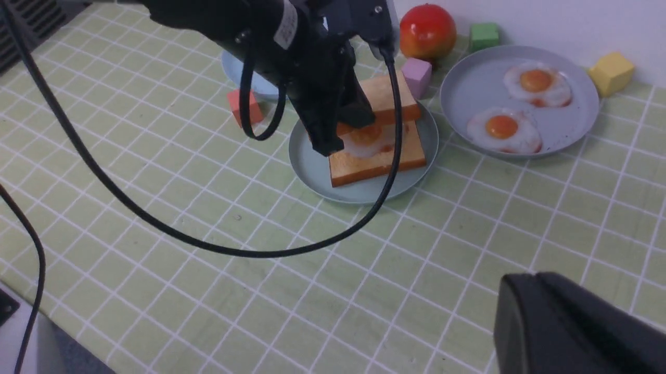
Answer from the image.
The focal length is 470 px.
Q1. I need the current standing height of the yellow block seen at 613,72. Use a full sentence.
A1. As it sits, the yellow block seen at 613,72 is 1.4 in tall.

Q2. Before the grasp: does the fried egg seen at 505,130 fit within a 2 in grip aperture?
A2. No.

